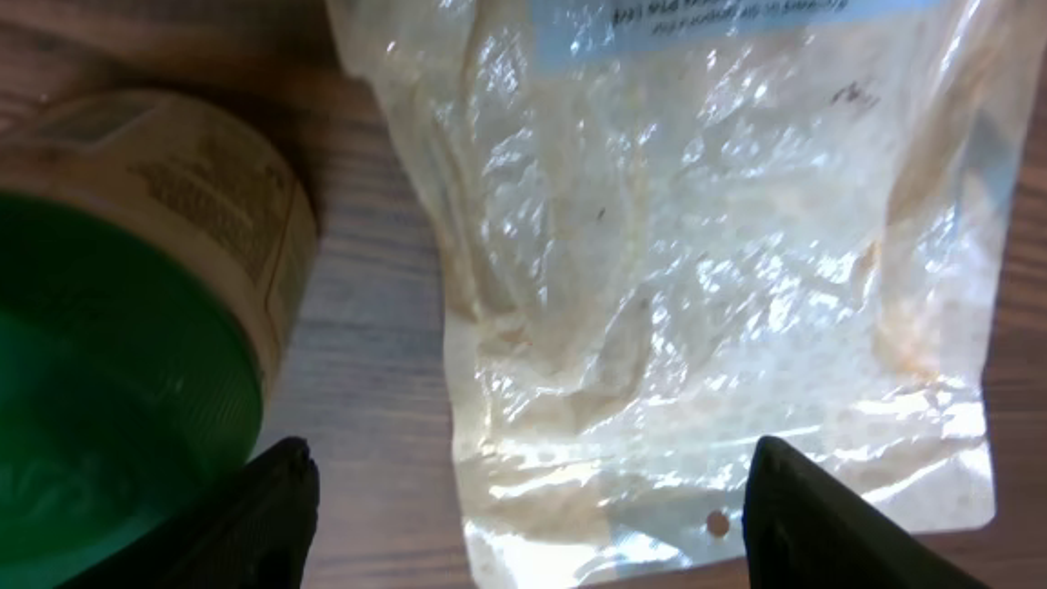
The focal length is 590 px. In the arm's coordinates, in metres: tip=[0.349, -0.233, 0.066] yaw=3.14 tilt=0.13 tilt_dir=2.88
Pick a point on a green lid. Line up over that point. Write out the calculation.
Green lid: pixel (93, 391)
Spot straight below the gripper: (469, 262)
Offset right in the image ≈ -0.050 m
Offset up in the image ≈ 0.028 m (as if seen from straight overhead; perspective puts the point's pixel below the landing spot)
Image right, in the arm's axes = (cos(yaw), sin(yaw)) = (cos(3.14), sin(3.14)) = (-1.000, 0.002)
Image up, in the arm's axes = (-sin(yaw), cos(yaw)) = (-0.002, -1.000)
Move = offset right * image right + offset up * image up = -0.050 * (-1.000, 0.002) + 0.028 * (-0.002, -1.000) = (0.050, -0.028) m
New position = tip + move = (0.349, -0.233) + (0.050, -0.028) = (0.399, -0.261) m
Distance to move = sqrt(0.050^2 + (-0.028)^2) = 0.057 m
Lined up before moving (within 0.02 m)? 0.057 >= 0.02, so no
